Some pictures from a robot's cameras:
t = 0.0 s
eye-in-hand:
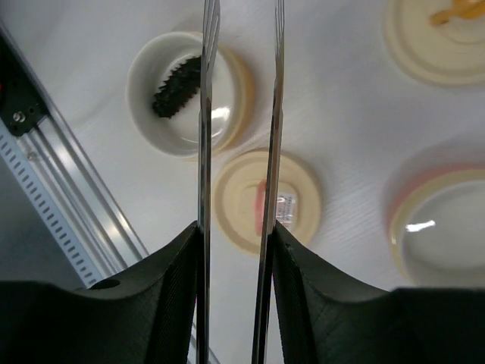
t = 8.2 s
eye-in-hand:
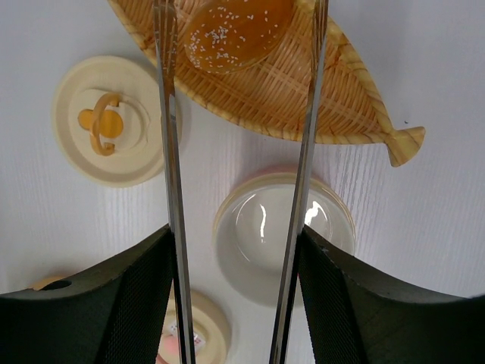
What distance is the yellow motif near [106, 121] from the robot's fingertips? Approximately 0.175m.
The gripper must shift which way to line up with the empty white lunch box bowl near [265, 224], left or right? Right.
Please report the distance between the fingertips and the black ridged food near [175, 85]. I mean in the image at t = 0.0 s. Approximately 0.185m.
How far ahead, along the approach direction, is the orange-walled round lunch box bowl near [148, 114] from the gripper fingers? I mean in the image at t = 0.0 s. Approximately 0.164m.
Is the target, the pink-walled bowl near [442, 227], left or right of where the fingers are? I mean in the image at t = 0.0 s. Right.
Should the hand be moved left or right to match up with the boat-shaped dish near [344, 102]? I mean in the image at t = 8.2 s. Right.
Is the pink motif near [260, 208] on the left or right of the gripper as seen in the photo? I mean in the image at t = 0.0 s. Right.
